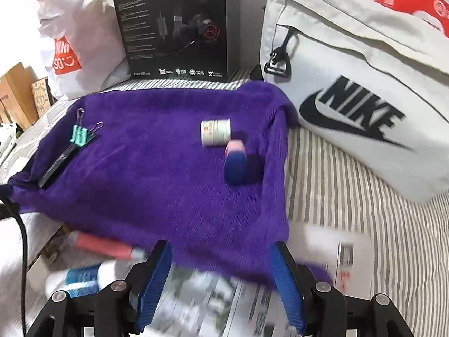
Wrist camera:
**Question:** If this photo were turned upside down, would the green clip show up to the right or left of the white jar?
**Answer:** right

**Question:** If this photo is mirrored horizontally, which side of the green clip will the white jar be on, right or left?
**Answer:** left

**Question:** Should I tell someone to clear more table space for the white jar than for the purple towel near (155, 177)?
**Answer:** no

